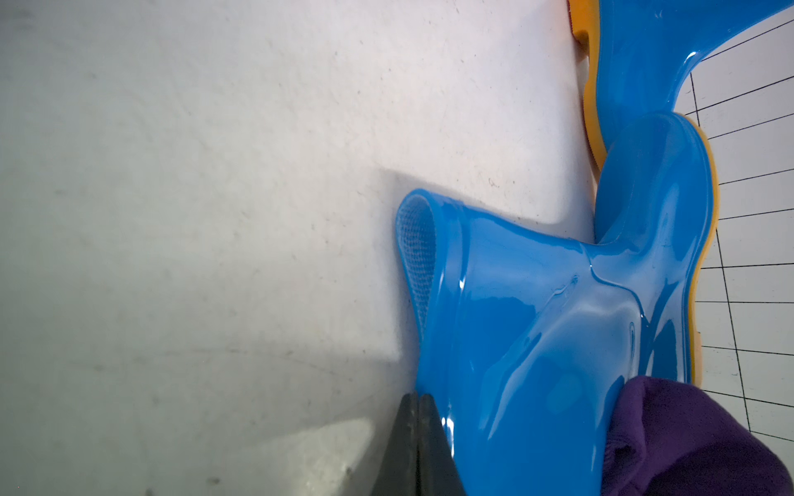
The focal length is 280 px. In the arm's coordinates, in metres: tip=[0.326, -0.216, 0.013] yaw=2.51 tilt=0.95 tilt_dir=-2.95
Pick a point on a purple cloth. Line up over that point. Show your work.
Purple cloth: pixel (679, 448)
Going straight down, the gripper lands at: (402, 404)
Gap right in the image ≈ 0.157 m
Gap up in the image ≈ -0.045 m
Image right, in the arm's axes = (cos(yaw), sin(yaw)) = (cos(2.51), sin(2.51)) = (-0.807, 0.590)
Image up, in the arm's axes = (-sin(yaw), cos(yaw)) = (-0.590, -0.807)
Move = gap right · image right + gap up · image up = 0.157 · (-0.807, 0.590) + (-0.045) · (-0.590, -0.807) = (-0.100, 0.129) m
New position = tip + move = (0.326, -0.216) + (-0.100, 0.129) = (0.226, -0.087) m
Length of the move = √((-0.100)² + 0.129²) = 0.163 m
Lined up before the move (within 0.02 m)? 0.163 ≥ 0.02, so no
